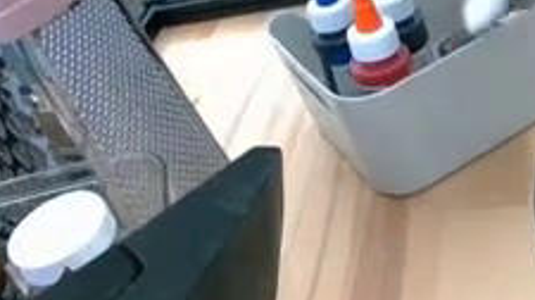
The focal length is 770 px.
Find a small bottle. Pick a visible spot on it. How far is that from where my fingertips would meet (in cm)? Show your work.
Where the fingertips would meet: at (415, 189), depth ≈ 11.0 cm
Small bottle: at (381, 58), depth ≈ 42.0 cm
Forward = object depth - fingertip depth = 42.0 - 11.0 = 31.0 cm
Right of the fingertips ≈ 1.0 cm
Down from the fingertips ≈ -1.7 cm
Distance = √(forward² + right² + down²) = √(31.0² + 1.0² + (-1.7)²) = 31.1 cm
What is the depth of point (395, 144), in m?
0.426
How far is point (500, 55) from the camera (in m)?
0.419
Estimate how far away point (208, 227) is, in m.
0.079
